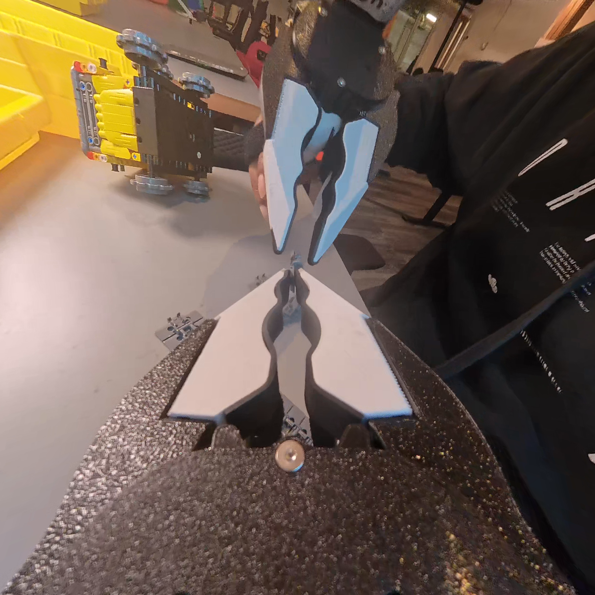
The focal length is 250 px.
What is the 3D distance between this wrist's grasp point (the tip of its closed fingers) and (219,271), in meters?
0.145

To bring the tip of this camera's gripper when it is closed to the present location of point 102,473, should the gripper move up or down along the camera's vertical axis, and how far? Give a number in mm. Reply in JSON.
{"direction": "down", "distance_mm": 51}

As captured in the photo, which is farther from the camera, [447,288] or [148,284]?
[447,288]

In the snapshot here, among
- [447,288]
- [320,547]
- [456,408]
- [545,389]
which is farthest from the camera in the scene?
[447,288]

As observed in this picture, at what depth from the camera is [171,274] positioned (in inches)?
9.76

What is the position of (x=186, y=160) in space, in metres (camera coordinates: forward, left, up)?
(0.302, 0.135, 0.166)

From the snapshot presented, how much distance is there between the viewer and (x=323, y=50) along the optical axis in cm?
15.3

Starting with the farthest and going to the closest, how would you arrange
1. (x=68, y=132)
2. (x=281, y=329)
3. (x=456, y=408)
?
(x=68, y=132) → (x=281, y=329) → (x=456, y=408)

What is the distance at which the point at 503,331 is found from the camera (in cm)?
18.9

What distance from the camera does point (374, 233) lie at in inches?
80.07

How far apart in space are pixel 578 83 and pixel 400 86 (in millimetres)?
171

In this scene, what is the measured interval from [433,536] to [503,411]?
0.197 meters

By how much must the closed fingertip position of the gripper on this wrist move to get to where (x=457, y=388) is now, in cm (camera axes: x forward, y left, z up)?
(5.3, -13.2, -8.9)

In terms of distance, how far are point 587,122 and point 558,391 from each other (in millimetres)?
209

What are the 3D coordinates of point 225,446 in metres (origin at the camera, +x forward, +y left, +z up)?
(0.057, 0.016, -0.034)

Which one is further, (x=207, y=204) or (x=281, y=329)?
(x=207, y=204)

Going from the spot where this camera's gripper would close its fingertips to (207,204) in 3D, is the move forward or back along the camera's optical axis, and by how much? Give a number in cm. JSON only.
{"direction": "forward", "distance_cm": 19.4}

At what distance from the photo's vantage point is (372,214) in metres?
2.299

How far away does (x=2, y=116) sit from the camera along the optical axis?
0.246m

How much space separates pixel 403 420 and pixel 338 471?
24mm

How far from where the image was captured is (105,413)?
6.22 inches

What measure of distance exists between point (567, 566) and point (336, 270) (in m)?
0.306

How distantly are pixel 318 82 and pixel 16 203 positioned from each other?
12.06 inches

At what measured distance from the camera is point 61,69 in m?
0.291

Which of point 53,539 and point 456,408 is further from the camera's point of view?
point 456,408

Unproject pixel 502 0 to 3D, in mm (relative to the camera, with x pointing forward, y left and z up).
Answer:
(3813, -3127, 4542)

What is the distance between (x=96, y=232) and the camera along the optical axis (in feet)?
0.832
